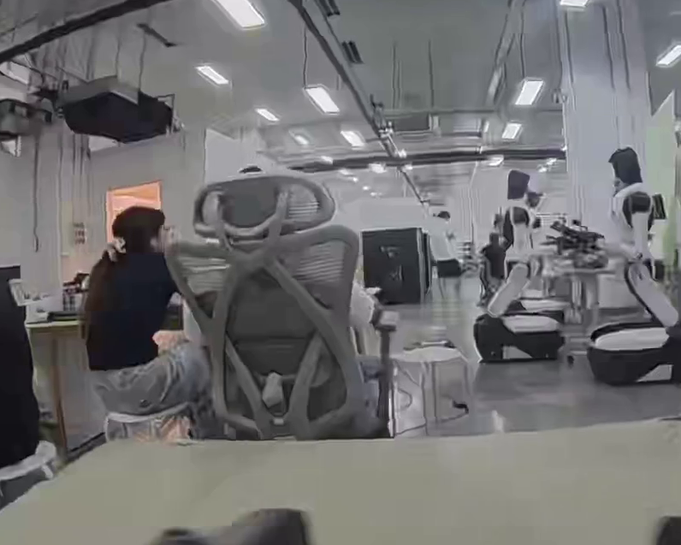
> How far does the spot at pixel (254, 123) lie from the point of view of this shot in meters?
8.04 m.
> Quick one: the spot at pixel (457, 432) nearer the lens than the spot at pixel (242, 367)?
No.
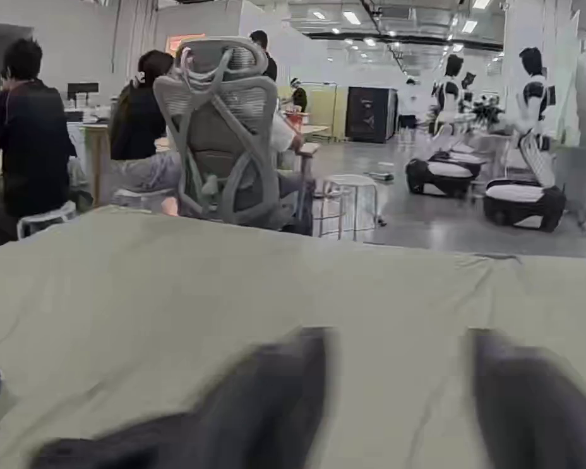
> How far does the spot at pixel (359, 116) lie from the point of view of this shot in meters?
6.97 m.
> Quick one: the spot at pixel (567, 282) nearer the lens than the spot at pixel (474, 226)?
Yes.
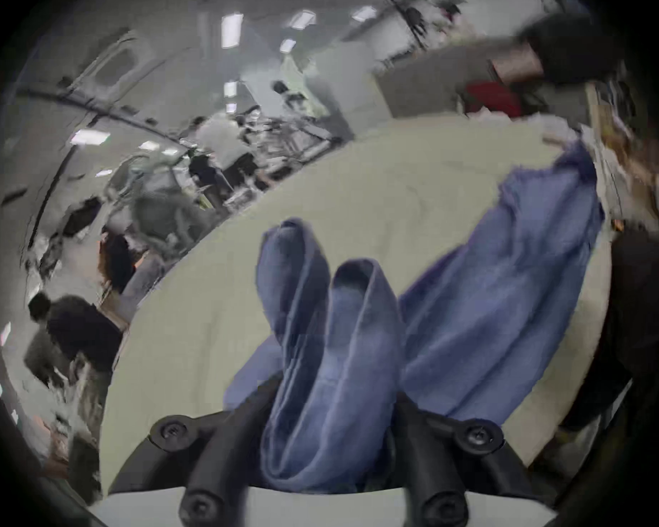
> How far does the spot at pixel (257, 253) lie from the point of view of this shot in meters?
0.44 m.
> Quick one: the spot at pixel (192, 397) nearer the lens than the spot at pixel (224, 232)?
Yes.
